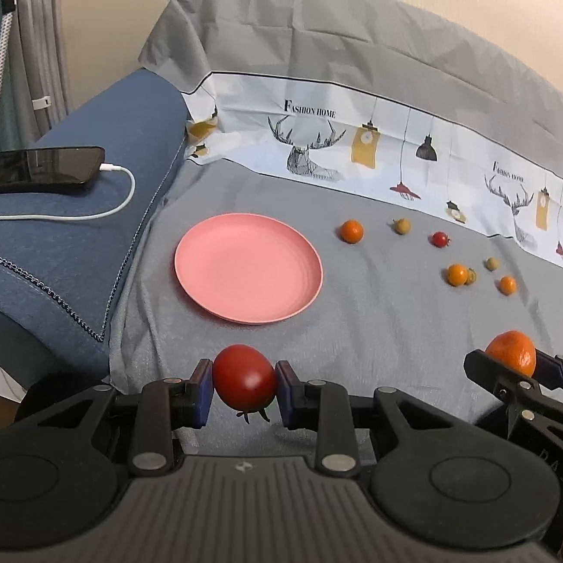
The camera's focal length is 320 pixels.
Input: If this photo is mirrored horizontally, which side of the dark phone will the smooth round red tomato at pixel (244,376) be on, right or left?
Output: Left
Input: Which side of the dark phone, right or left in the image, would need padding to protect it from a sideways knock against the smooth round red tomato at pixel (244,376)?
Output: Right
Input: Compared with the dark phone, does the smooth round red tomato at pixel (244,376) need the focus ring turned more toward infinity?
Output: No
